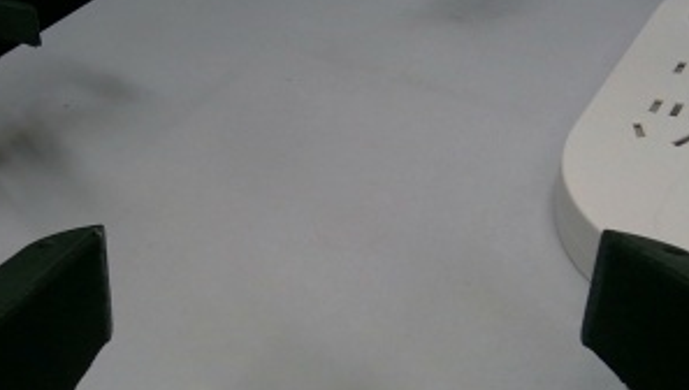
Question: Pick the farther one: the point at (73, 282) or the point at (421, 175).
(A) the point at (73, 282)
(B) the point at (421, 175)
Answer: (B)

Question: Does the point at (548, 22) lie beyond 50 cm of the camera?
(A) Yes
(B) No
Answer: (B)

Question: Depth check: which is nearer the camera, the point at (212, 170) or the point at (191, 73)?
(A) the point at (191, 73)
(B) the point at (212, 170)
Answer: (B)

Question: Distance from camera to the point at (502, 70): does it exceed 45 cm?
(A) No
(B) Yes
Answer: (A)

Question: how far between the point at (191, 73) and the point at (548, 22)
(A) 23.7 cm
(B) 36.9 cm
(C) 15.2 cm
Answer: (A)

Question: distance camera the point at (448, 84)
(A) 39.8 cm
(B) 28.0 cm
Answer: (B)

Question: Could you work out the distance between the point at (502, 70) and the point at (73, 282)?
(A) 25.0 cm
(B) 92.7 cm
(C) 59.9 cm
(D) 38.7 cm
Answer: (A)

